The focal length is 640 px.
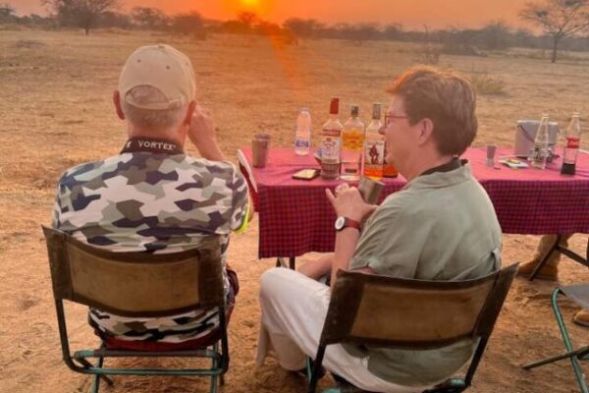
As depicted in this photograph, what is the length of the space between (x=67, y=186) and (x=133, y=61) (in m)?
0.47

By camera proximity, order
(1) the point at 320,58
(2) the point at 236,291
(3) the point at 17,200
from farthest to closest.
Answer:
(1) the point at 320,58
(3) the point at 17,200
(2) the point at 236,291

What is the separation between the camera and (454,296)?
192 centimetres

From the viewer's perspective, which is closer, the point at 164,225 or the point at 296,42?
the point at 164,225

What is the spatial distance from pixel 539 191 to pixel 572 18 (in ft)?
153

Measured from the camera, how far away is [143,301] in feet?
6.69

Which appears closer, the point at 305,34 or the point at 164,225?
the point at 164,225

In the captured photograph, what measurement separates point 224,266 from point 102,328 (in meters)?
0.50

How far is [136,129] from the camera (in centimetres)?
215

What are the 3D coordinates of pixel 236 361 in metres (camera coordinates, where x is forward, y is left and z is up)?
(3.39, 0.31, -0.87)

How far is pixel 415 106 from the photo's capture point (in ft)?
7.03

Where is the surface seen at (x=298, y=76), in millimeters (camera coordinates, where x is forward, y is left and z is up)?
(19125, -132, 3592)

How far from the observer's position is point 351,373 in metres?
2.17

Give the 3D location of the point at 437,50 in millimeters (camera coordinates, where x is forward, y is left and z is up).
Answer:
(33312, -7432, 7585)

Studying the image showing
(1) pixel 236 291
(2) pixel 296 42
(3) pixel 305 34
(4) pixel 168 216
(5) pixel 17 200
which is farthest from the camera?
(3) pixel 305 34

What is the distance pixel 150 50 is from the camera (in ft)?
7.19

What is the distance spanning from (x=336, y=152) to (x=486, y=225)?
1.25 metres

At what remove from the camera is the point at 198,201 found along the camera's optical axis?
211cm

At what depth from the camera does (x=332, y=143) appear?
125 inches

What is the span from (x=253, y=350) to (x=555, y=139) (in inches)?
84.2

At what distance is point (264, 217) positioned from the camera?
9.81 ft

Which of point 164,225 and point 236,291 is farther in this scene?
point 236,291

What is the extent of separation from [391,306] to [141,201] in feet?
2.78
